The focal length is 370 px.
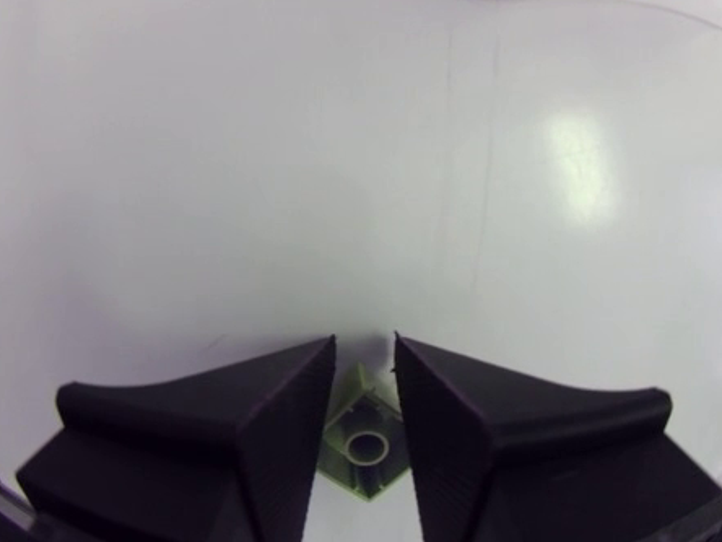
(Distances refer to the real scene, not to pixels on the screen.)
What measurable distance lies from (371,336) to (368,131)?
6.6cm

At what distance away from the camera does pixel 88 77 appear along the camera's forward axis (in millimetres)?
100

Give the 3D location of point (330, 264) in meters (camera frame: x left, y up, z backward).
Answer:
(0.009, 0.002, -0.116)

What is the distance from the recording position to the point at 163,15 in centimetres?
10.0

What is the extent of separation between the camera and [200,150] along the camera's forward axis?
0.108 m

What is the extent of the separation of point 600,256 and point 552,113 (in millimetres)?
58

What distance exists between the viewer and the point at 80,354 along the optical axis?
11.3 centimetres

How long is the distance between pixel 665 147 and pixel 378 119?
0.445ft

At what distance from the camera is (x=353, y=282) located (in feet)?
0.384

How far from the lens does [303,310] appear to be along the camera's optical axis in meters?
0.117

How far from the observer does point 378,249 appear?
11.6 centimetres

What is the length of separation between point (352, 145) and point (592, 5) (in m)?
0.133

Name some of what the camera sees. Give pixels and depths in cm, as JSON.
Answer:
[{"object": "green brick", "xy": [366, 451], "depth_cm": 10.8}]

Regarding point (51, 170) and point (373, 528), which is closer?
point (51, 170)

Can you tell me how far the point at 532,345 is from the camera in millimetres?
125

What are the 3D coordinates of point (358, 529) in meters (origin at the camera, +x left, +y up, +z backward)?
(0.001, -0.112, -0.131)

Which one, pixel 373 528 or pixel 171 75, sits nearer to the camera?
pixel 171 75

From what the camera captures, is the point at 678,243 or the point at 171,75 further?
the point at 678,243
